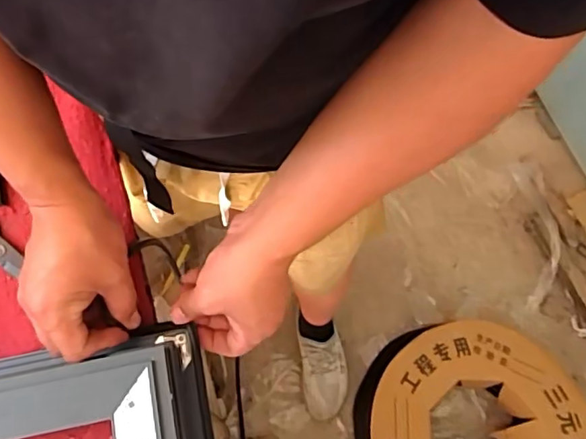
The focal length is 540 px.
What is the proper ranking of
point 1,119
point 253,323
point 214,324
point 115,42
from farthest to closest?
1. point 214,324
2. point 253,323
3. point 1,119
4. point 115,42

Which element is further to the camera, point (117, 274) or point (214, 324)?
point (214, 324)

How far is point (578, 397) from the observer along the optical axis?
1.190m

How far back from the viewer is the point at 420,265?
1.395 m

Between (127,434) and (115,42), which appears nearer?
(115,42)

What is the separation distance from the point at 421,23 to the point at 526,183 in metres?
1.232

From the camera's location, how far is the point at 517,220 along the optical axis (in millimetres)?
1419

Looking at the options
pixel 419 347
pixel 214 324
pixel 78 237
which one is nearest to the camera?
pixel 78 237

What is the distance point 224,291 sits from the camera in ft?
1.466

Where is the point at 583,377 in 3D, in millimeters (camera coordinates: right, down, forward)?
(665, 360, 1329)

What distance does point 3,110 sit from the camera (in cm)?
37.4

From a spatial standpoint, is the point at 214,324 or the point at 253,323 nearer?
the point at 253,323

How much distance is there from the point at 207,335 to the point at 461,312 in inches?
38.28

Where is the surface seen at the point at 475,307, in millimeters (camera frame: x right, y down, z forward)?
(439, 211, 1370)

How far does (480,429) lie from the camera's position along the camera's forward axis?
1.282m

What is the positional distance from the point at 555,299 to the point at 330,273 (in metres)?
0.791

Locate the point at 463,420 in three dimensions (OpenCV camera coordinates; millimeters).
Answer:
(382, 454, 1296)

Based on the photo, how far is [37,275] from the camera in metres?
0.420

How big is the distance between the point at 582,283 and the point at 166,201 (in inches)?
47.63

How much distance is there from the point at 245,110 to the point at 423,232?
1.162m

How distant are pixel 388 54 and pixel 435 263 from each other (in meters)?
1.116

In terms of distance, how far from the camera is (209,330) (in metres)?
0.515

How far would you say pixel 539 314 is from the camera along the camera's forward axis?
137.7 cm
